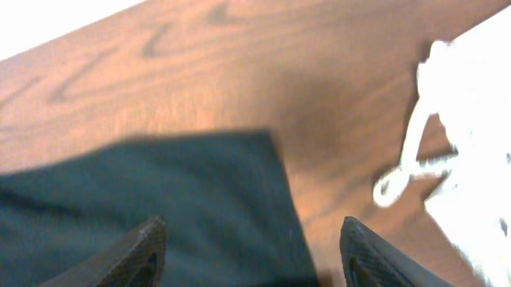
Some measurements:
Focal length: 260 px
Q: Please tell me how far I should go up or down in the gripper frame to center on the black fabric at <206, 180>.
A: Down 6.5 cm.
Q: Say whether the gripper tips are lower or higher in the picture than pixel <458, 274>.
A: Higher.
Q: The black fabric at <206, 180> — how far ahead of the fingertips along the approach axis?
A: About 13.8 cm.
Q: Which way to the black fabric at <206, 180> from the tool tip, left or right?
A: Left.
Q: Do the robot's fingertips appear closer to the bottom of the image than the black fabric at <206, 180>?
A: Yes.
